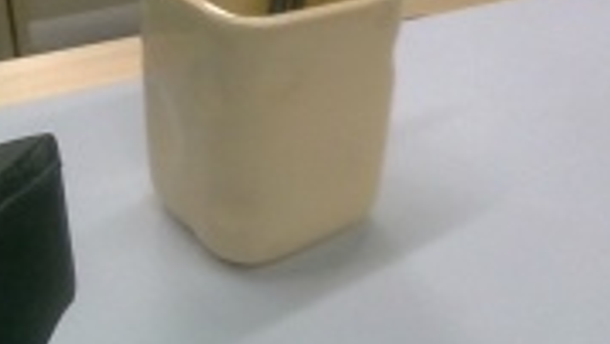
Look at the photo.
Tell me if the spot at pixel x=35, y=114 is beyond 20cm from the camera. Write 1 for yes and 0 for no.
1
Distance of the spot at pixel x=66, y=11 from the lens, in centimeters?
153.2cm.
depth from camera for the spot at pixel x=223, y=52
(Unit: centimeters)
24.6cm.
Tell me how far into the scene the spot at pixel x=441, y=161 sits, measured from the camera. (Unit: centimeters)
37.8cm.
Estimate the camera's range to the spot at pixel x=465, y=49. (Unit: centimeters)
49.5cm.
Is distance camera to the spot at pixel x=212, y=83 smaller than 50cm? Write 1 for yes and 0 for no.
1
